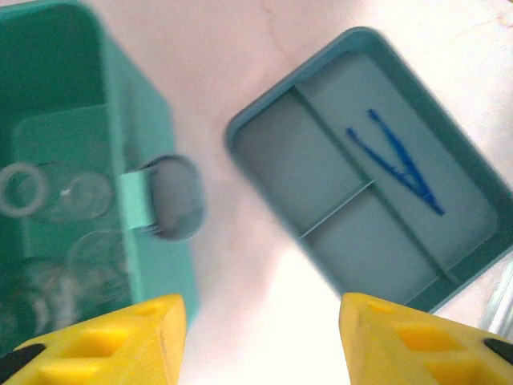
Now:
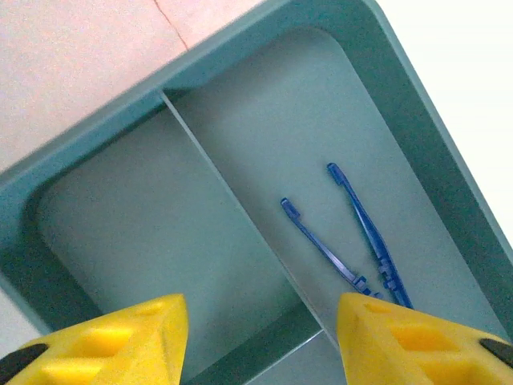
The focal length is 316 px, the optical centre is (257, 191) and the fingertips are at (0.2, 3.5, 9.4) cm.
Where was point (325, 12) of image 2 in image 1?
[360, 43]
